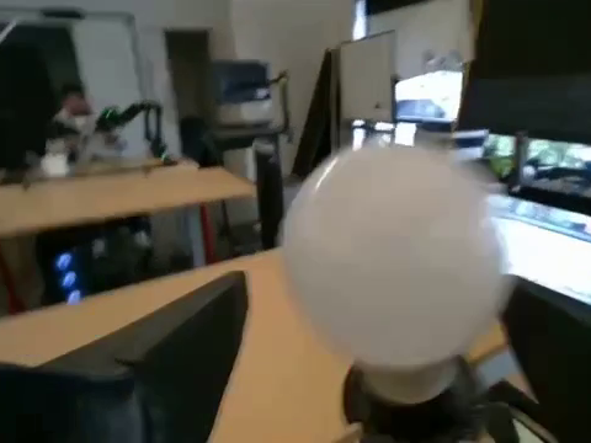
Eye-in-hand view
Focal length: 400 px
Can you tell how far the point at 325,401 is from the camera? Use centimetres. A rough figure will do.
65cm.
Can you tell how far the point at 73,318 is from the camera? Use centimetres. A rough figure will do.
98cm.
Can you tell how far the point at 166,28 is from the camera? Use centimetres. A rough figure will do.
377cm.
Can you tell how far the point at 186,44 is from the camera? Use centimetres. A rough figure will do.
380cm.
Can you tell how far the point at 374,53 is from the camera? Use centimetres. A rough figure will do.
327cm.
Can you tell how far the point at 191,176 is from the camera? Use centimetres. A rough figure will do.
250cm.
